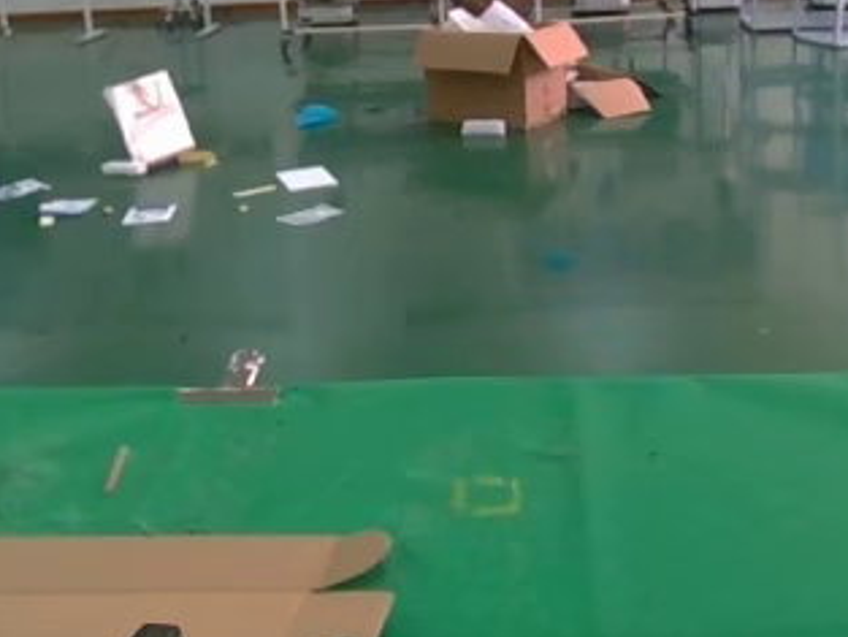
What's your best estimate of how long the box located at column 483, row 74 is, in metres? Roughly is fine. 0.6 m end to end.
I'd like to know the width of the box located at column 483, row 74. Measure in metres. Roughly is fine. About 0.4 m.
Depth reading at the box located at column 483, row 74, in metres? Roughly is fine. Depth: 4.3 m.
